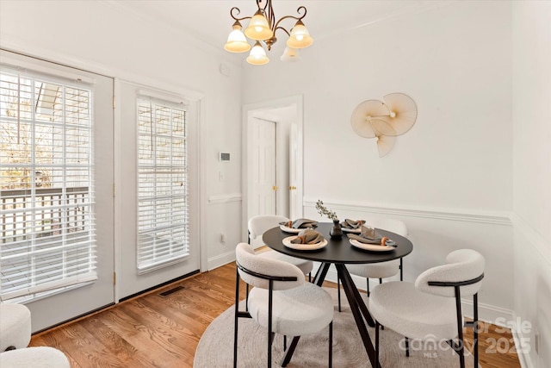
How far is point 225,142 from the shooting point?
12.3 ft

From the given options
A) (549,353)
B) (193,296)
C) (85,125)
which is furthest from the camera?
(193,296)

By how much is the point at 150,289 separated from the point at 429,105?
333 cm

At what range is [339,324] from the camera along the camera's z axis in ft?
7.56

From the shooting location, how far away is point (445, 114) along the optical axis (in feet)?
8.29

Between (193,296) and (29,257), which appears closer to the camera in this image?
(29,257)

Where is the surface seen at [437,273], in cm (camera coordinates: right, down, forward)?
(79, 44, 137)

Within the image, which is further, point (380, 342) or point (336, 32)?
point (336, 32)

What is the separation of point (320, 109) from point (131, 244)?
2.49 meters

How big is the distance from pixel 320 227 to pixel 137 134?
199cm

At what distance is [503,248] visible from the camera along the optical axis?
7.61 feet

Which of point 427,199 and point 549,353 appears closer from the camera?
point 549,353

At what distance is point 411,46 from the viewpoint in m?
2.70

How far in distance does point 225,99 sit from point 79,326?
2878 mm

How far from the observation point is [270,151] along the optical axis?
4.72 metres

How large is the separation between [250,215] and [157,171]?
1.65 meters

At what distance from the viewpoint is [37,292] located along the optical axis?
2119 mm

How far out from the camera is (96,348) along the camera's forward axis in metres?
2.00

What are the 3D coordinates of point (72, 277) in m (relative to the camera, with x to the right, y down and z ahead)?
(-1.69, 0.78, 2.33)

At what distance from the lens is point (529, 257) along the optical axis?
5.74 ft

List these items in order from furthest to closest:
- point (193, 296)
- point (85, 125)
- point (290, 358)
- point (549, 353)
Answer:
point (193, 296) > point (85, 125) > point (290, 358) > point (549, 353)

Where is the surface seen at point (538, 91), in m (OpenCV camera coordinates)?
(1.47, -0.51, 1.56)

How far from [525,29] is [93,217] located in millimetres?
3574
